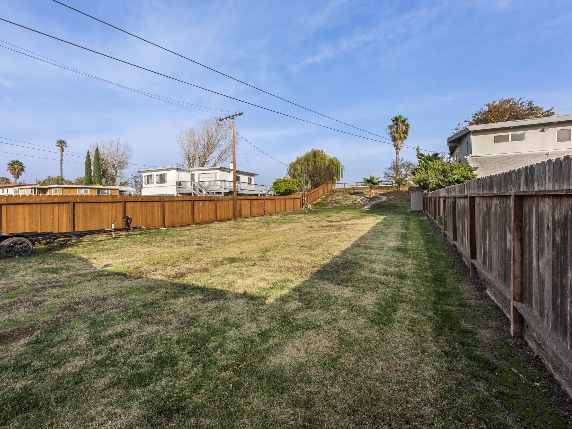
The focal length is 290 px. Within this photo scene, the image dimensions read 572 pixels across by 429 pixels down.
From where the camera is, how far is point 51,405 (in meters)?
2.33

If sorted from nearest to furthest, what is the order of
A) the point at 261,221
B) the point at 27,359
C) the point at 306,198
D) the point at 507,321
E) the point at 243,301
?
1. the point at 27,359
2. the point at 507,321
3. the point at 243,301
4. the point at 261,221
5. the point at 306,198

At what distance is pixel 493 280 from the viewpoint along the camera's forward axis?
414 centimetres

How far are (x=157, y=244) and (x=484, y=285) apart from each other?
378 inches

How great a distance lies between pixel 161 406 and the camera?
2317 millimetres

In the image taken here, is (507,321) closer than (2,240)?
Yes

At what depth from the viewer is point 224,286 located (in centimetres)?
538

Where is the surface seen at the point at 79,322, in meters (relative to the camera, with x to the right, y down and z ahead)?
(-2.74, 1.44, 3.85)

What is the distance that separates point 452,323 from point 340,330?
1.48m

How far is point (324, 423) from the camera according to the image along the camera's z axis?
7.00 ft

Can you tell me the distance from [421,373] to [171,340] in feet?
8.73

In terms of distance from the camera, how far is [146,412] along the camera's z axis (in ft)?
7.39

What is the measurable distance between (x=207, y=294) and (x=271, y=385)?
2.67 meters

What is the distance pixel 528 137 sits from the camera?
1990 cm

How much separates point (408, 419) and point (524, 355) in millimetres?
1692

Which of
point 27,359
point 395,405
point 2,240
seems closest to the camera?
point 395,405

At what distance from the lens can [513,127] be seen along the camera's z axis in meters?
20.0

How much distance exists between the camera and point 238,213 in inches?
838

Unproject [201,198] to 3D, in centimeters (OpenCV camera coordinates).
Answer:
(-529, -97, 1816)

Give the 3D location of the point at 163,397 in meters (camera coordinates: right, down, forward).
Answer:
(-1.03, 1.53, 2.42)

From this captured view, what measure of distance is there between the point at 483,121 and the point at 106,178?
183ft

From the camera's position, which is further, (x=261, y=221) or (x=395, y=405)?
(x=261, y=221)

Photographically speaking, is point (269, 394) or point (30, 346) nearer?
point (269, 394)
